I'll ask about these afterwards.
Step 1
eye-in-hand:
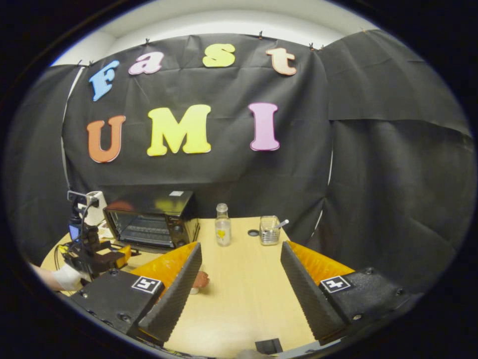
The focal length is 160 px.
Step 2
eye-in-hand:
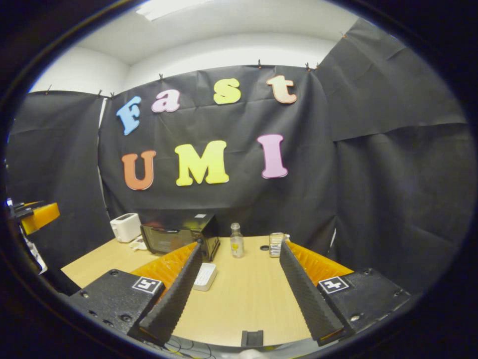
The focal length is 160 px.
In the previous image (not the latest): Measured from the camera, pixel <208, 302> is 28.5 cm away.
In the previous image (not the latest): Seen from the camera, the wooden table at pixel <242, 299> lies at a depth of 30.0 cm.
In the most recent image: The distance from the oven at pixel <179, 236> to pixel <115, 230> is 52.5 cm.
